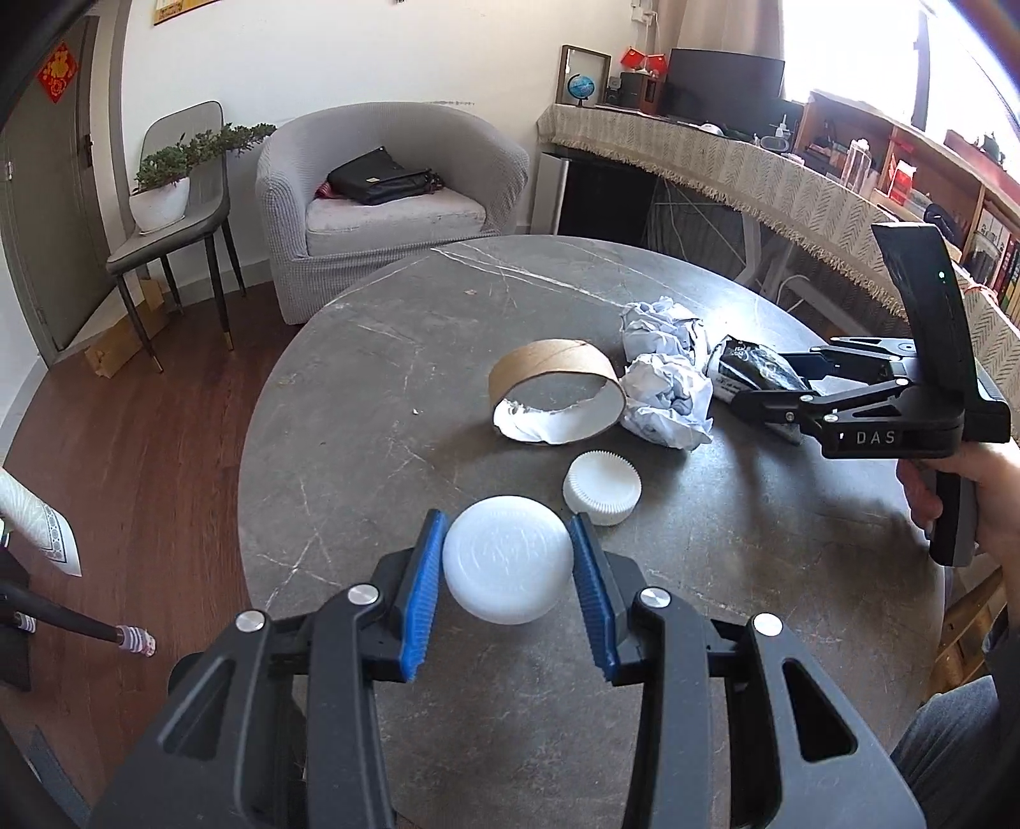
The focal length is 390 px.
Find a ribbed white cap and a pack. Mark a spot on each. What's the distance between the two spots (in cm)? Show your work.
Ribbed white cap: pixel (603, 488), depth ≈ 14.6 cm
Pack: pixel (755, 370), depth ≈ 19.0 cm
Difference across the image ≈ 11.8 cm
Depth difference = 19.0 - 14.6 = 4.4 cm
Total distance = √(difference across the image² + depth difference²) = √(11.8² + 4.4²) = 12.6 cm
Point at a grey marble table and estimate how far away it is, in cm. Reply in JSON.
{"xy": [382, 415], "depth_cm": 17.5}
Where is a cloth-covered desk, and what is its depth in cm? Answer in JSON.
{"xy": [765, 166], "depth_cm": 61.8}
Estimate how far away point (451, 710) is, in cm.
9.4
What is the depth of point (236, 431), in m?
0.79
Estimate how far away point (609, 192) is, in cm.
135.2
